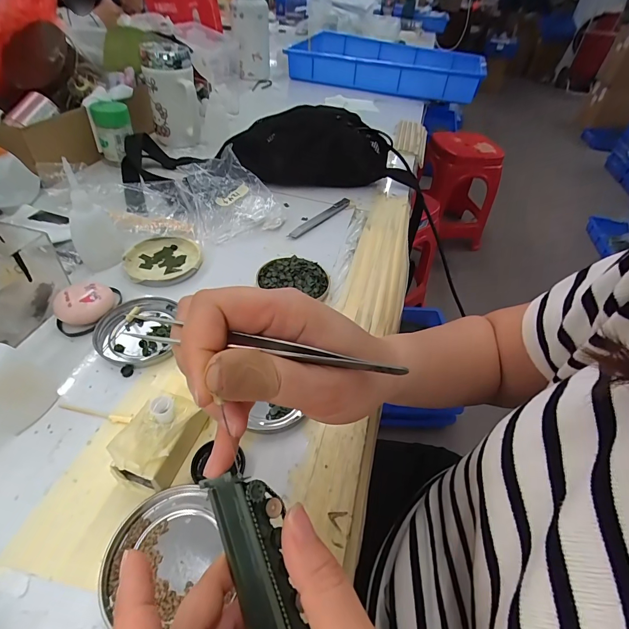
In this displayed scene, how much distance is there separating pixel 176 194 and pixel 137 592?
42.1 centimetres

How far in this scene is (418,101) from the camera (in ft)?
3.31

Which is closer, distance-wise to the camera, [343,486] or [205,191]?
[343,486]

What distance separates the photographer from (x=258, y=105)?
1.00 meters

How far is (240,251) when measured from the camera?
0.44 metres

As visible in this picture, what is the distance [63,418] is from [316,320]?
229mm

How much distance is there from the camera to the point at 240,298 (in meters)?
0.15

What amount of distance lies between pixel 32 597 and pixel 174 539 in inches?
2.97

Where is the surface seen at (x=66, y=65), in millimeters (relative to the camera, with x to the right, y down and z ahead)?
(-339, -341, 484)

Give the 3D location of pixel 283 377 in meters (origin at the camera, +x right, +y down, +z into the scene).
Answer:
(-0.013, 0.027, 0.150)

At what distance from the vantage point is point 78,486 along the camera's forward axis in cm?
23.7

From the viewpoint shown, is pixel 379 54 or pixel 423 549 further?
pixel 379 54

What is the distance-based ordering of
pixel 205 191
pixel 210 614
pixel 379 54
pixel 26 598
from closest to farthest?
pixel 210 614 < pixel 26 598 < pixel 205 191 < pixel 379 54

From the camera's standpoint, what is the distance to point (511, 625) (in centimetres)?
16.2

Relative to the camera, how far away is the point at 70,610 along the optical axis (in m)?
0.19

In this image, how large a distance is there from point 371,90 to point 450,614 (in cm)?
116.5

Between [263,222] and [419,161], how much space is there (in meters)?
0.42

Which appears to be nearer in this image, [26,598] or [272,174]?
[26,598]

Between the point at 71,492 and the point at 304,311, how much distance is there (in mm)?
209

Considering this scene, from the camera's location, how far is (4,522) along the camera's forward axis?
219 mm

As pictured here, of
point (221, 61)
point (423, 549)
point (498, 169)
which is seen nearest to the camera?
point (423, 549)

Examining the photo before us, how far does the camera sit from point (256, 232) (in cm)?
45.0

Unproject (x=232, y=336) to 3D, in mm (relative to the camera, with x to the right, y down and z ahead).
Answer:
(-36, 10, 156)
